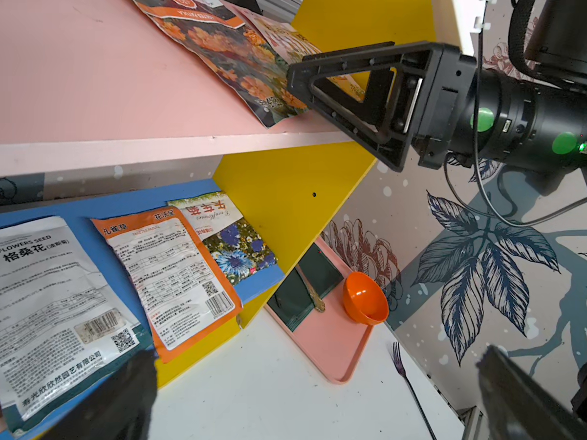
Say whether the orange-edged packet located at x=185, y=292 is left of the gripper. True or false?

True

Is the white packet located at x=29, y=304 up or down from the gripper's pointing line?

Move down.

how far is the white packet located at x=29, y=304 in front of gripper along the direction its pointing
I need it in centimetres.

It's 14.2 centimetres.

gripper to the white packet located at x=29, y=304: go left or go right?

For the white packet located at x=29, y=304, it's left.

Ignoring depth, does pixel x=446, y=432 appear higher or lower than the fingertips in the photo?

Pixel x=446, y=432 is lower in the photo.

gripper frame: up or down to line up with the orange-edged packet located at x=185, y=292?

Move the gripper down.

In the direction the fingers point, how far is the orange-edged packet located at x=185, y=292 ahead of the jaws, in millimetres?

About 222 millimetres along the axis.

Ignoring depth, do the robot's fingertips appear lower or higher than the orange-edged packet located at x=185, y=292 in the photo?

The robot's fingertips are lower in the photo.

